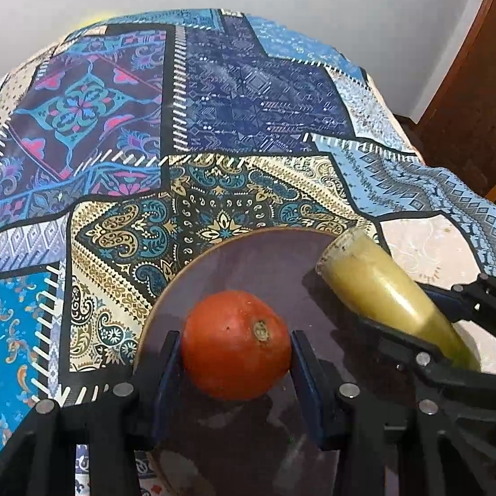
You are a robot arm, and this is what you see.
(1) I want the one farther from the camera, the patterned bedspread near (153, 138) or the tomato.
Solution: patterned bedspread
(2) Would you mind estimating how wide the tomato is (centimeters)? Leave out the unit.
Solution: 4.3
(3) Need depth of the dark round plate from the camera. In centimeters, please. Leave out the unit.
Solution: 10.8
